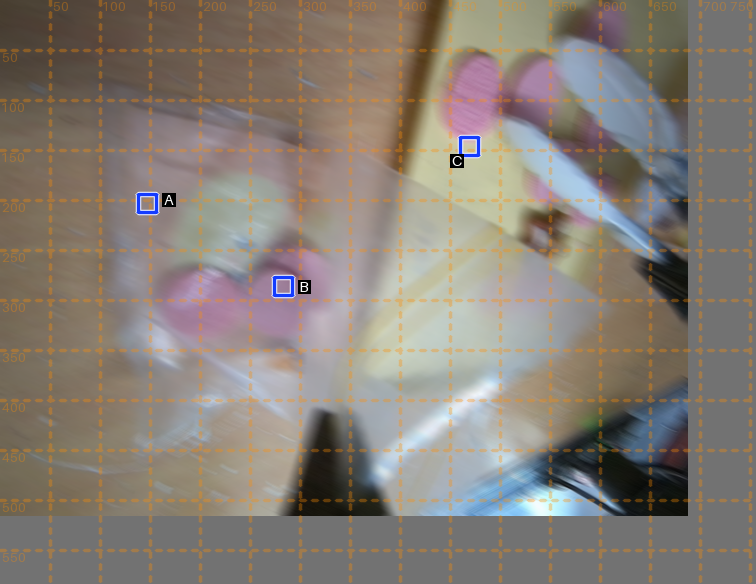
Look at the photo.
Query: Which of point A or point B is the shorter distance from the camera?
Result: Point A.
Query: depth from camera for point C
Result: 19.5 cm.
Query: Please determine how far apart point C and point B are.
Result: 14.8 cm.
